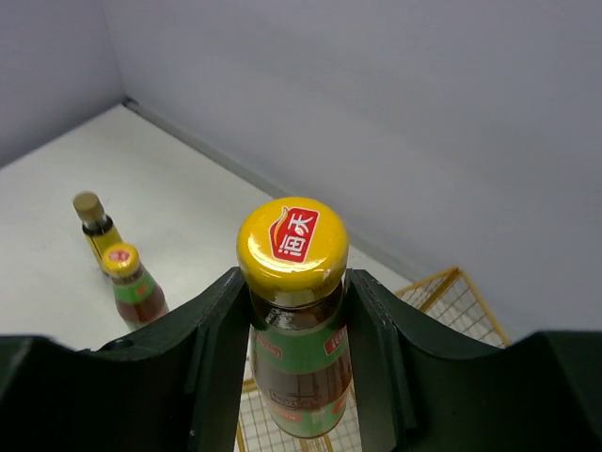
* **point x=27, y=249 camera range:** 55 centimetres
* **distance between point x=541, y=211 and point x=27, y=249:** 71 centimetres
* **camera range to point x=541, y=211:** 44 centimetres
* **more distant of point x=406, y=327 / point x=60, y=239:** Point x=60, y=239
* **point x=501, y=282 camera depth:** 54 centimetres
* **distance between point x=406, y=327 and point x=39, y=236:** 64 centimetres
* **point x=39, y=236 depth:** 57 centimetres
